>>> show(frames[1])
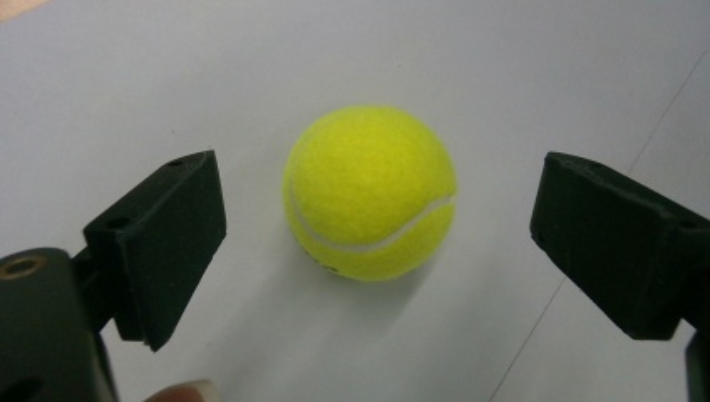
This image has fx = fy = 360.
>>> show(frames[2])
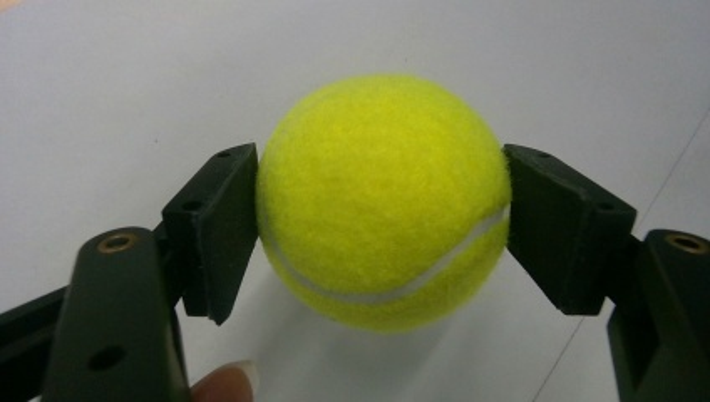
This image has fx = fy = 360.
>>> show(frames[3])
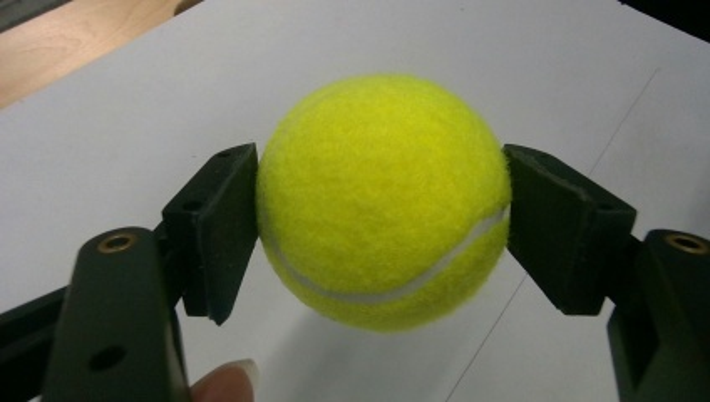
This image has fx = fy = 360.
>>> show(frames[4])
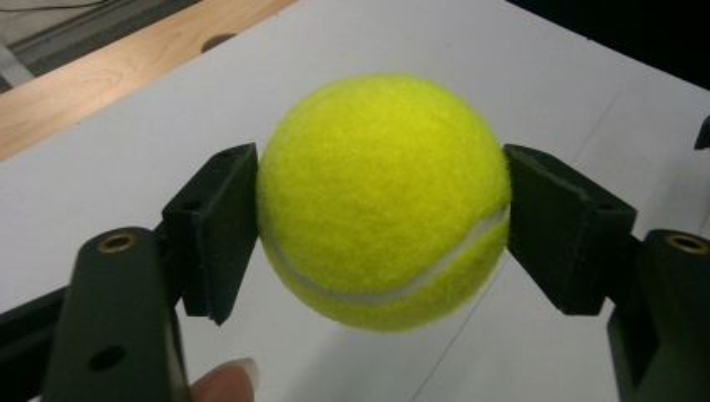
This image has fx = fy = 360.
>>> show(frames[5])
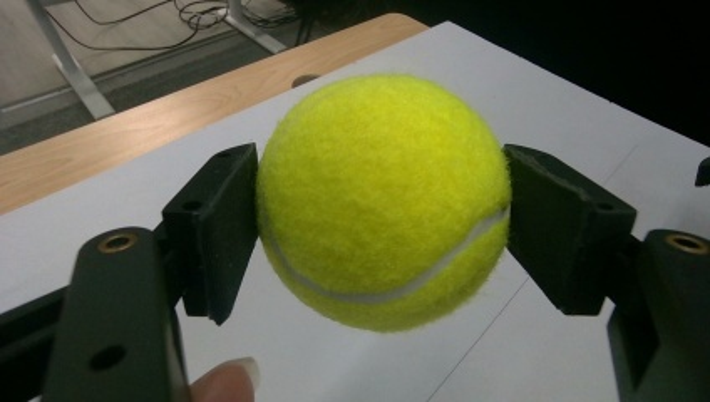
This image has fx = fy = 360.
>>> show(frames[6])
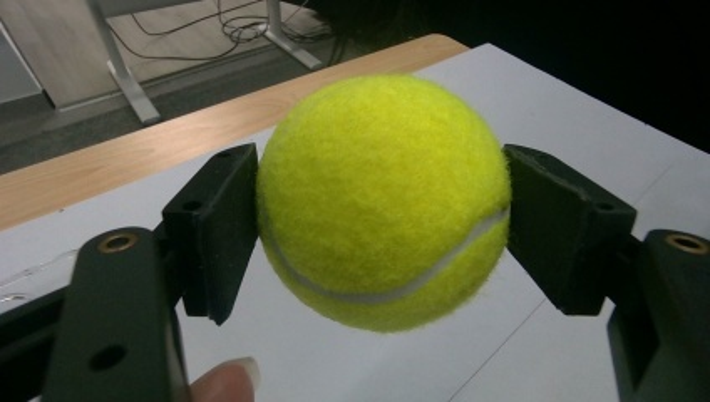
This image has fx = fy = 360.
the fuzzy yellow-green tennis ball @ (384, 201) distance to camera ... 6.4 centimeters
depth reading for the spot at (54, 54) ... 174.2 centimeters
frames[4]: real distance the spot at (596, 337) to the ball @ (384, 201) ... 21.6 centimeters
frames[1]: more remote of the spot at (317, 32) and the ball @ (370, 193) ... The spot at (317, 32)
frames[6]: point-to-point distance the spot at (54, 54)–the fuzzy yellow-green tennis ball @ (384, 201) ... 233.3 centimeters
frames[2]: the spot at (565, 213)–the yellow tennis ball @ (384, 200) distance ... 4.5 centimeters
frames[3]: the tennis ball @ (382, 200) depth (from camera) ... 6.3 centimeters
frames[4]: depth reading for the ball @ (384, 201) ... 6.3 centimeters
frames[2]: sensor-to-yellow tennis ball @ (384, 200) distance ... 6.2 centimeters
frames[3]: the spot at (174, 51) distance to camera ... 25.6 centimeters
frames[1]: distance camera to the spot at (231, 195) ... 16.8 centimeters
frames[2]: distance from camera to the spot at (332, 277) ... 6.7 centimeters
